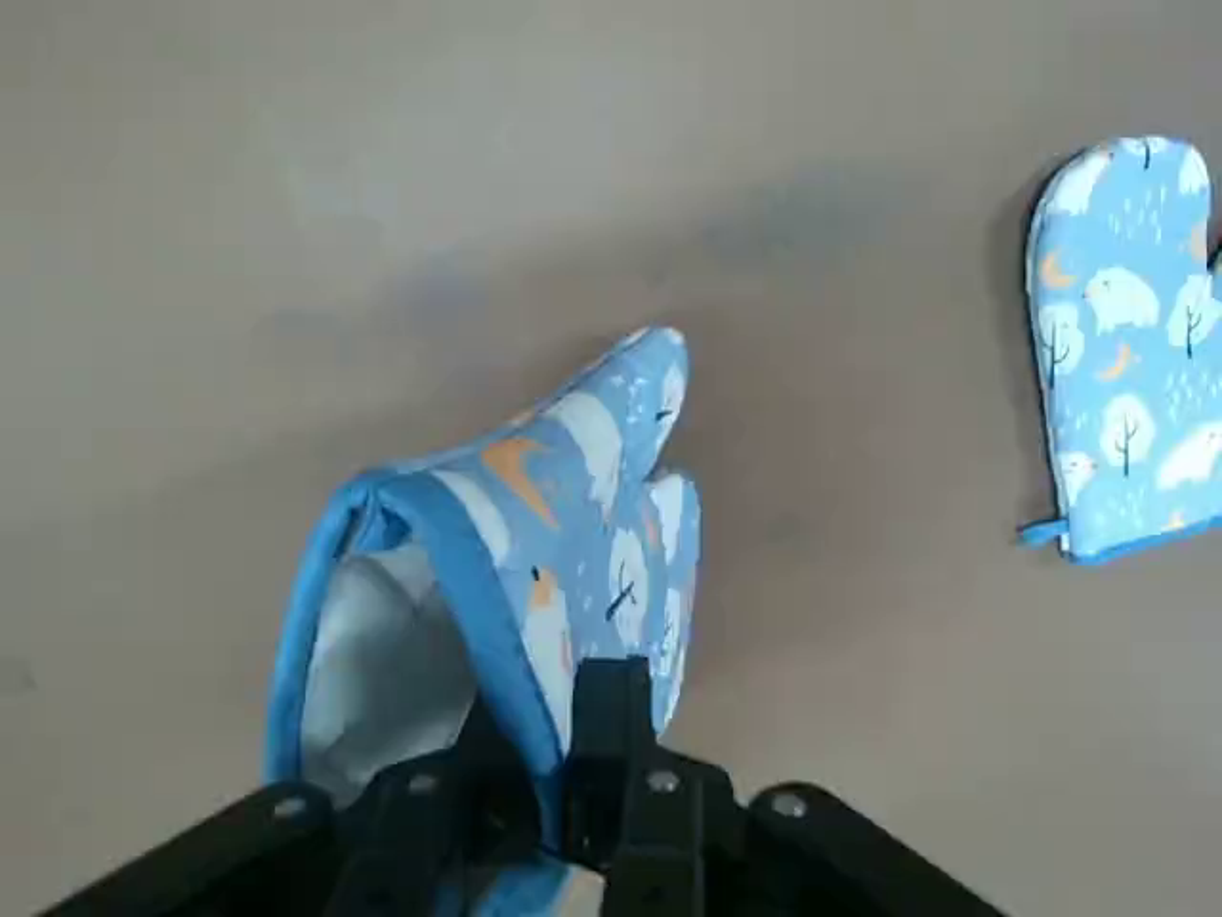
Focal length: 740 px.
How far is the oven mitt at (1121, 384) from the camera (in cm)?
46.7
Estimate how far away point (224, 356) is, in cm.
40.6
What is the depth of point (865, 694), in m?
0.53
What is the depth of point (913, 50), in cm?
39.1
